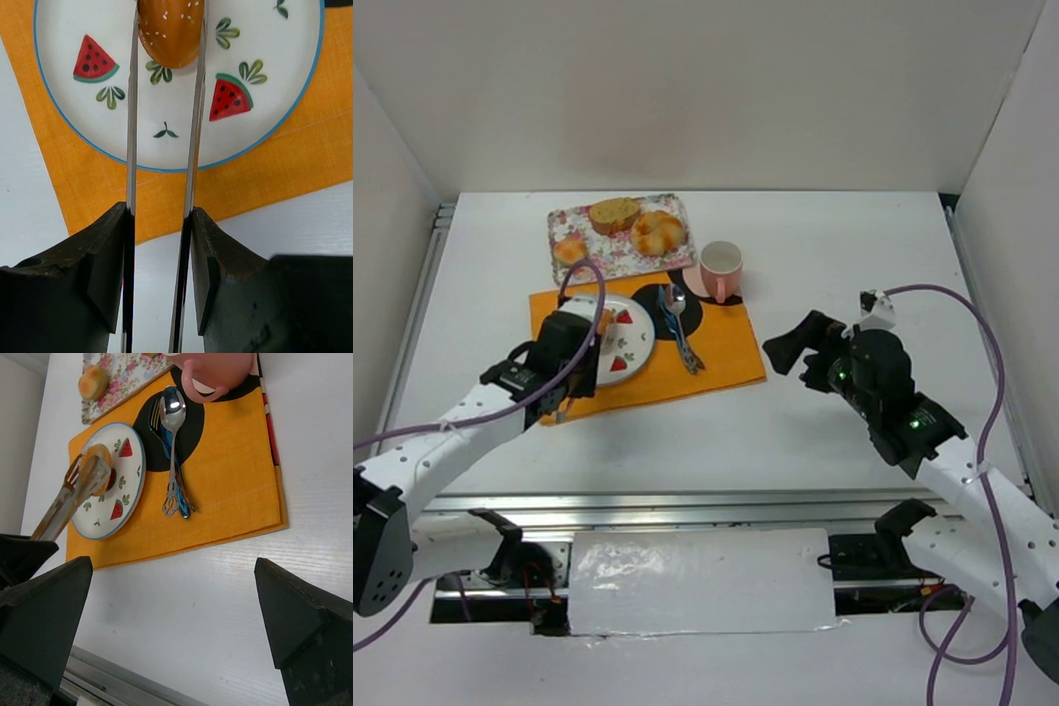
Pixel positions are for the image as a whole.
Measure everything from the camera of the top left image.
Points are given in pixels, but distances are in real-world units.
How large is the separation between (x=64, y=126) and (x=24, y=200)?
0.248ft

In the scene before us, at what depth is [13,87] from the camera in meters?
0.236

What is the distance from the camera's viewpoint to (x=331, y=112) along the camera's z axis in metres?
0.217

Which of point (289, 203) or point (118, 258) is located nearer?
point (118, 258)

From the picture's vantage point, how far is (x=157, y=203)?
0.762ft

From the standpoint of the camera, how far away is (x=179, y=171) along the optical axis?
0.211m

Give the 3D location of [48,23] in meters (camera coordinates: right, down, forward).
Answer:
(-0.097, -0.115, 0.214)

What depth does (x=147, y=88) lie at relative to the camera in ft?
0.722

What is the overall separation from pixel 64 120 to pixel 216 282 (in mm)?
211

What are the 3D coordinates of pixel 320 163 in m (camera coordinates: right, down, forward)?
(0.109, -0.010, 0.221)

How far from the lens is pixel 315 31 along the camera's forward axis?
0.200 m

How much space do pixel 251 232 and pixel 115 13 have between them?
200 millimetres

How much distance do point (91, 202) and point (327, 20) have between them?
0.226 metres

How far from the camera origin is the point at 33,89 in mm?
228

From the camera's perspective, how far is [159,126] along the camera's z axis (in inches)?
8.73

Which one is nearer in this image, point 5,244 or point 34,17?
point 34,17

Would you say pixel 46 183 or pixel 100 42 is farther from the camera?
pixel 46 183
